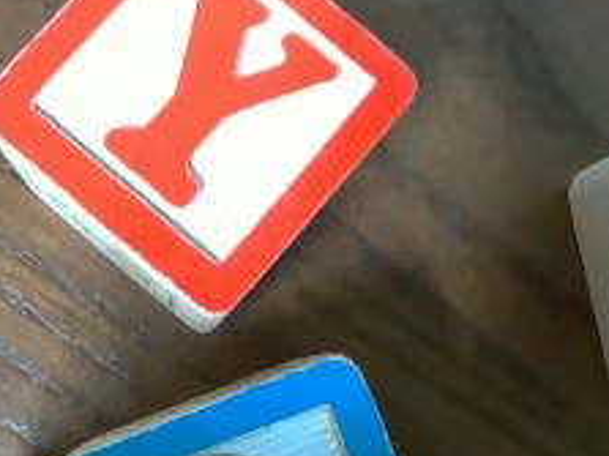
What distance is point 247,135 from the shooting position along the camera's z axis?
79 millimetres

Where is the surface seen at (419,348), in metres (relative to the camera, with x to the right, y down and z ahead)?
(0.014, 0.015, 0.109)

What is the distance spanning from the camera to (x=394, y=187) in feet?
0.368

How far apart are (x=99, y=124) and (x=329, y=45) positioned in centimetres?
2.2

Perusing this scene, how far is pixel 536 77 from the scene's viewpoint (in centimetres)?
11.8

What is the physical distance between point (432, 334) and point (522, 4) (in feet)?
0.146

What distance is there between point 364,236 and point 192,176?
37 millimetres

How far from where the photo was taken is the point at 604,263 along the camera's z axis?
0.108 meters

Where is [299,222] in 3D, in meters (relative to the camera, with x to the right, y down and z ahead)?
(-0.001, 0.000, 0.079)

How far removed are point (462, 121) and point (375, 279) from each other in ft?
0.076

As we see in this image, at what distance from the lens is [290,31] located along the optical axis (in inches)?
3.22

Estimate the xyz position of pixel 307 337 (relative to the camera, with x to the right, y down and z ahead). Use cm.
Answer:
(0.0, 1.3, 10.7)

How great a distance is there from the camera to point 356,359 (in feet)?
0.354

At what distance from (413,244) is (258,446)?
0.144 feet

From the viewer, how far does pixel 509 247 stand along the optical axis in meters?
0.113

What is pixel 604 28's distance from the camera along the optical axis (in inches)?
4.73

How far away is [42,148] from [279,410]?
3.1 centimetres

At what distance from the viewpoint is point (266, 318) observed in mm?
107
